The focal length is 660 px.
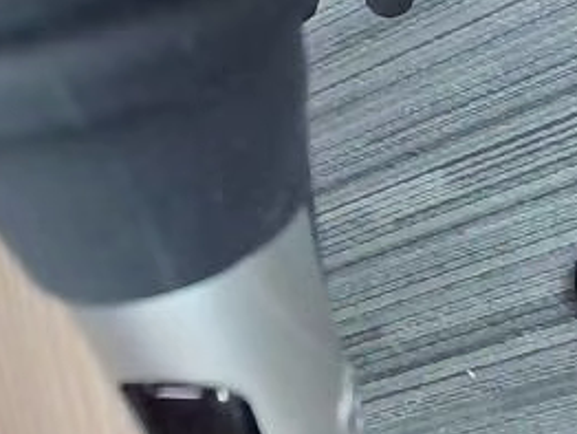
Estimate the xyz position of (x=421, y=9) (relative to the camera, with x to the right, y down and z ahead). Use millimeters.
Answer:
(125, -195, 609)

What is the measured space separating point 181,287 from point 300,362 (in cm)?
1.9

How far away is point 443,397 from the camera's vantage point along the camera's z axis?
1.938 feet

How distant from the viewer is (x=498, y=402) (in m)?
0.572

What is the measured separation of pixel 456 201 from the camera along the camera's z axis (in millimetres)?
591

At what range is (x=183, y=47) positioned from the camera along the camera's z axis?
4.5 cm

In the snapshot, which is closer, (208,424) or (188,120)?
(188,120)

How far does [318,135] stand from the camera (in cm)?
64.9

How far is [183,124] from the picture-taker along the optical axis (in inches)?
1.91

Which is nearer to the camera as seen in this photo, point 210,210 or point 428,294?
point 210,210

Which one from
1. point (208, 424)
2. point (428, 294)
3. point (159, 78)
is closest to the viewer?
point (159, 78)

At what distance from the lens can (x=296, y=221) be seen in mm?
62

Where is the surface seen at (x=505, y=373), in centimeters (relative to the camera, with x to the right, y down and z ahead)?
(18.3, 13.1, 57.0)

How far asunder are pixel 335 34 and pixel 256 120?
0.619m

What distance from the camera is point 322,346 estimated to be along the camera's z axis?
0.074 meters

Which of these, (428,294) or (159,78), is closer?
(159,78)

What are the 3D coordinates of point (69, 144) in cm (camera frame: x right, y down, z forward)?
(-1.6, -0.5, 4.7)

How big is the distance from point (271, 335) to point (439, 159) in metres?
0.553

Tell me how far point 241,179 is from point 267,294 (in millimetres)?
14

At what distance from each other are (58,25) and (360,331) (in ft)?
1.966

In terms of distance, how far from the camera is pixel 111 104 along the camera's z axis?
4.6cm

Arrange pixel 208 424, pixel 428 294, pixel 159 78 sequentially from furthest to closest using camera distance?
pixel 428 294 > pixel 208 424 > pixel 159 78
